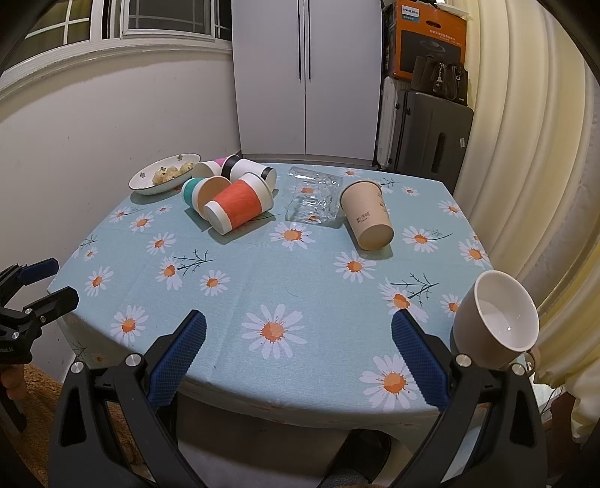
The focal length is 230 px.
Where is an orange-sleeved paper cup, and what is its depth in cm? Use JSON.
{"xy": [248, 197], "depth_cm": 32.8}
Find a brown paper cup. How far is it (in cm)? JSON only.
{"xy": [361, 199], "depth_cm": 30.6}
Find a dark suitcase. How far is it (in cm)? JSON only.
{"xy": [432, 129], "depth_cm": 86.5}
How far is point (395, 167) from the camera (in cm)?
116.9
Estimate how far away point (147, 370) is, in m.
0.06
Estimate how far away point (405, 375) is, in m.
0.18
